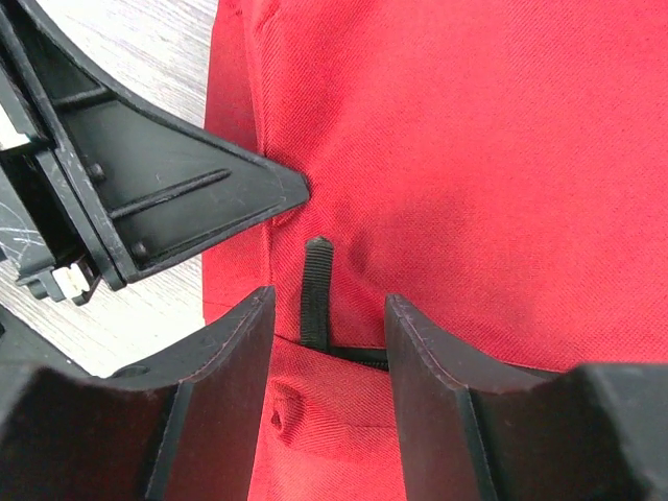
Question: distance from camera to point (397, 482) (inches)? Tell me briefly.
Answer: Along the camera's viewing axis, point (397, 482) is 7.3 inches out.

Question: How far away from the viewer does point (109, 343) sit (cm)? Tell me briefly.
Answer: The camera sees point (109, 343) at a depth of 30.7 centimeters.

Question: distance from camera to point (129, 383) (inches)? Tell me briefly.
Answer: The estimated depth of point (129, 383) from the camera is 2.5 inches.

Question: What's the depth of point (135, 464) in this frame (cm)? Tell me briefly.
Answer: Relative to the camera, point (135, 464) sits at a depth of 5.4 centimeters.

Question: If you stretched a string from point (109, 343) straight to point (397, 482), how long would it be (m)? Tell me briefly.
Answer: In the real scene, point (109, 343) and point (397, 482) are separated by 0.236 meters, point to point.

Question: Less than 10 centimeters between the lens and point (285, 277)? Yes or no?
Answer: No.

